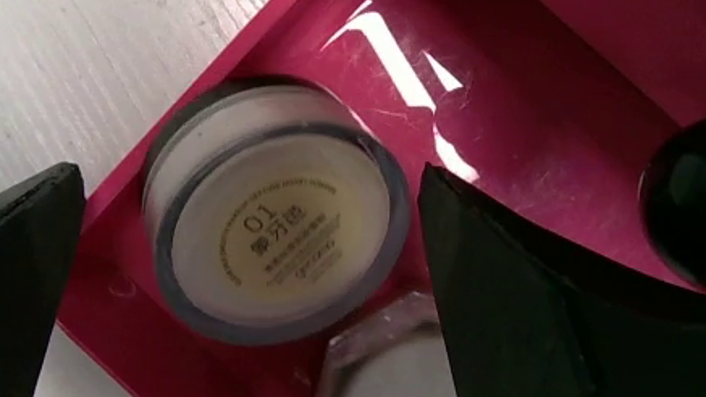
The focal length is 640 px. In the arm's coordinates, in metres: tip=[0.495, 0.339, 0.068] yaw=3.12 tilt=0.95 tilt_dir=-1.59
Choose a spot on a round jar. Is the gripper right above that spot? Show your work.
Round jar: at (278, 213)
Where the gripper would land: (250, 179)
Offset right in the image ~ 0.006 m
Offset up in the image ~ -0.007 m
Image right, in the arm's axes = (cos(yaw), sin(yaw)) = (cos(3.12), sin(3.12)) = (-1.000, 0.022)
Image up, in the arm's axes = (-sin(yaw), cos(yaw)) = (-0.022, -1.000)
Move = offset right * image right + offset up * image up = 0.006 * (-1.000, 0.022) + (-0.007) * (-0.022, -1.000) = (-0.006, 0.007) m
Goal = tip + move = (0.495, 0.339) + (-0.006, 0.007) = (0.489, 0.346) m
Length of the move = sqrt((-0.006)**2 + 0.007**2) = 0.009 m
Lined up (within 0.02 m)? 0.009 < 0.02, so yes
